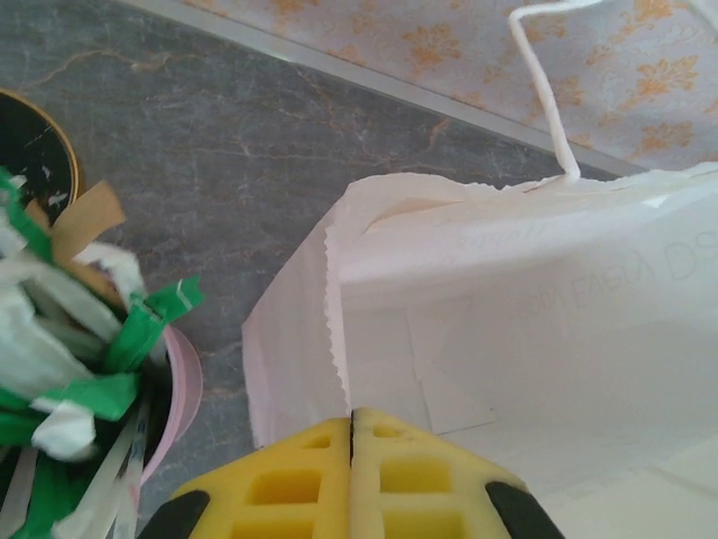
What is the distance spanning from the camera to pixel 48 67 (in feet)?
1.17

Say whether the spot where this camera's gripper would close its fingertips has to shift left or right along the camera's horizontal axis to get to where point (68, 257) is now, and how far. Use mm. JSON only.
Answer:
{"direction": "left", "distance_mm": 92}

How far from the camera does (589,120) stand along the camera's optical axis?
0.48 meters

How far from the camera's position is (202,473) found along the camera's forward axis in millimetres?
319

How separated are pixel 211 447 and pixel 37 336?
0.22 metres

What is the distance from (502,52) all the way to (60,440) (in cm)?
44.8

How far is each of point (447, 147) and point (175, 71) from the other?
0.862 ft

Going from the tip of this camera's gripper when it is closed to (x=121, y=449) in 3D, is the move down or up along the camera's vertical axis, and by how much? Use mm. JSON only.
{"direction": "down", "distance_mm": 37}

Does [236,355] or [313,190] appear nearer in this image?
[236,355]

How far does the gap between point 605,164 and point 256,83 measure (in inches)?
15.83

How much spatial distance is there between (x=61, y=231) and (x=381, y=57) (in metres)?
0.39

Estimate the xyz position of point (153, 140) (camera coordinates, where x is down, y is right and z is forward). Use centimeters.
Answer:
(-10.8, -16.7, 36.5)

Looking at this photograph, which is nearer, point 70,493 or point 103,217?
point 103,217

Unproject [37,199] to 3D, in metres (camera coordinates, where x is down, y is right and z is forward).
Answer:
(-0.051, -0.226, 0.312)

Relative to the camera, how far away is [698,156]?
507 millimetres

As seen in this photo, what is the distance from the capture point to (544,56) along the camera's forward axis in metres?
0.41

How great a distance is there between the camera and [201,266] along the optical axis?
35.2 cm

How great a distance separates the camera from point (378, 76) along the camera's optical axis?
1.488 ft

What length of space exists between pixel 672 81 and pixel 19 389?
54.1 centimetres

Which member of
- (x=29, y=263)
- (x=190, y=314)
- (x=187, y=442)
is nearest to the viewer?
(x=29, y=263)

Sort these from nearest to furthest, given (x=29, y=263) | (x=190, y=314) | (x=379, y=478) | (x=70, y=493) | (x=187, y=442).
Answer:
1. (x=379, y=478)
2. (x=29, y=263)
3. (x=70, y=493)
4. (x=187, y=442)
5. (x=190, y=314)

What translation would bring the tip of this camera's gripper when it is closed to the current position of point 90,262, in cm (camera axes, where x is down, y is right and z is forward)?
(-3.7, -8.1, 4.0)

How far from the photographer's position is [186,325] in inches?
13.36

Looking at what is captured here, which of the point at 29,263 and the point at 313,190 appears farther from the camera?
the point at 313,190

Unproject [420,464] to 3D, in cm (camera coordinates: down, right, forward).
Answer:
(3.1, 1.1, 7.1)

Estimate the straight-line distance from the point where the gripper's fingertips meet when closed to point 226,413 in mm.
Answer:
269

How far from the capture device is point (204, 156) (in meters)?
0.37
